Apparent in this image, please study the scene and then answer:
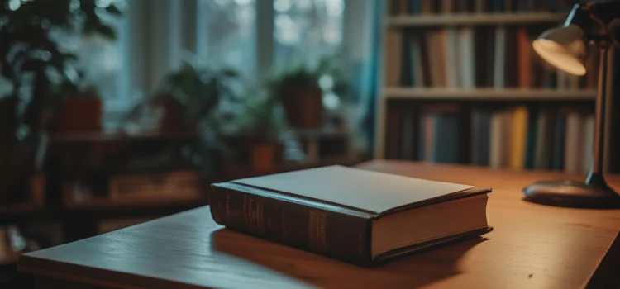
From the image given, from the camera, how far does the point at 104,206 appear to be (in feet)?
8.15

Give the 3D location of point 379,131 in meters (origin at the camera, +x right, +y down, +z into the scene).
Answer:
(0.27, -0.05, 2.73)

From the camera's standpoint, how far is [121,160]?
260 centimetres

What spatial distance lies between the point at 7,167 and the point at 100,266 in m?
1.65

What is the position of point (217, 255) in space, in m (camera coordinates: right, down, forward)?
(-0.10, 0.12, 0.75)

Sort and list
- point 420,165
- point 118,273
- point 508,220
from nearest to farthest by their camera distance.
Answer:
point 118,273, point 508,220, point 420,165

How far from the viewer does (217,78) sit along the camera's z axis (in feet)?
8.57

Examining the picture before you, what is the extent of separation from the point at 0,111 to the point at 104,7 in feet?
1.47

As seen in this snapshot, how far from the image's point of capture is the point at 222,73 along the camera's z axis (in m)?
2.63

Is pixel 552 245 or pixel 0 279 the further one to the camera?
pixel 0 279

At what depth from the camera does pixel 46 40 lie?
2109 mm

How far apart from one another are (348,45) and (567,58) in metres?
1.96

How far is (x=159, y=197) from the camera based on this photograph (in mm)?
2541

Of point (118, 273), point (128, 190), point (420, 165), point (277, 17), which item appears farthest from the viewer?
point (277, 17)

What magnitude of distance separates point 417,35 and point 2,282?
1693 millimetres

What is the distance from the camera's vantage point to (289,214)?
0.78 metres

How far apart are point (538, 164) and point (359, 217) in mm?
2006

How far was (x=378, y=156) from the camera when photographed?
8.98 feet

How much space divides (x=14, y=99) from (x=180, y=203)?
0.71 m

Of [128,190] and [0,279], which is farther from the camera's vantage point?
[128,190]

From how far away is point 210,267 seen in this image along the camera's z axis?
696 mm

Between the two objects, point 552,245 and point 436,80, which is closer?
point 552,245

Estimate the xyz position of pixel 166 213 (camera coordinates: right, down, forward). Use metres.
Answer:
(-0.54, 0.26, 2.63)
